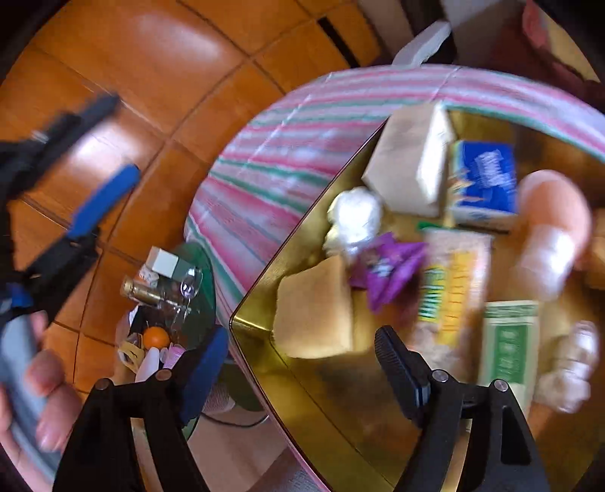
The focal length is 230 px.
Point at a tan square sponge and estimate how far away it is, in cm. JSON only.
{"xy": [314, 315], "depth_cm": 16.1}
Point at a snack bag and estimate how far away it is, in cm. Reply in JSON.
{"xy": [454, 277], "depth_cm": 11.7}
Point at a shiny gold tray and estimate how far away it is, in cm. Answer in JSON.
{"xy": [337, 409], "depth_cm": 15.4}
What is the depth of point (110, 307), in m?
0.598
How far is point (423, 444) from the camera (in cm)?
4.2
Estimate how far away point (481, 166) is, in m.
0.121
